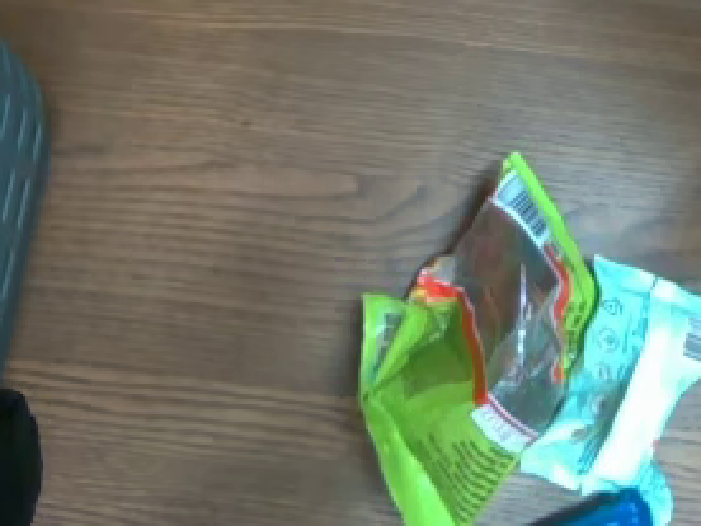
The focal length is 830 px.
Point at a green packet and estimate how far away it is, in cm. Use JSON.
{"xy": [471, 346], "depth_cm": 40.8}
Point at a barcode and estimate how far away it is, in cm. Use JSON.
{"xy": [511, 196], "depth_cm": 43.1}
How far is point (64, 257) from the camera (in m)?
0.464
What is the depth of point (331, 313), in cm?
46.4
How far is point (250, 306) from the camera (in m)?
0.463
